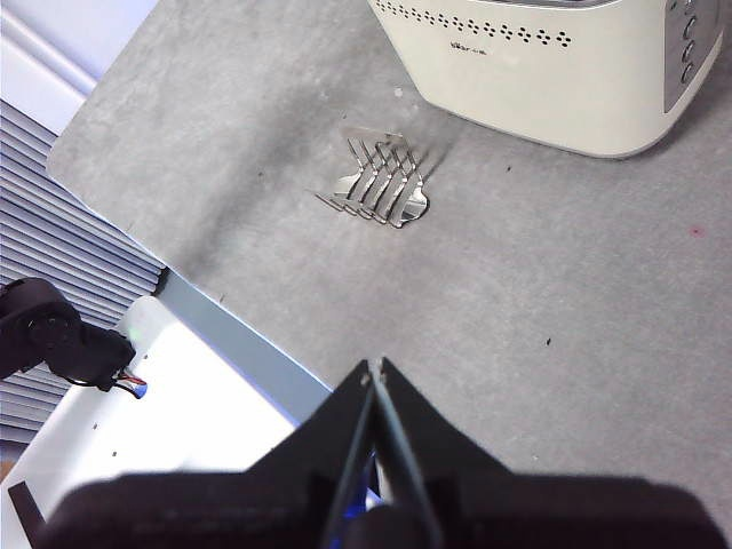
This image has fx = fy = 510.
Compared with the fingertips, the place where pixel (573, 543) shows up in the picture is lower.
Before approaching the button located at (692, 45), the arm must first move 20.9 cm right and 8.9 cm up.
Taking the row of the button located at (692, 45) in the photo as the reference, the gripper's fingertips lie below it.
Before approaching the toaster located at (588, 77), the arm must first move 13.9 cm right and 6.9 cm up.
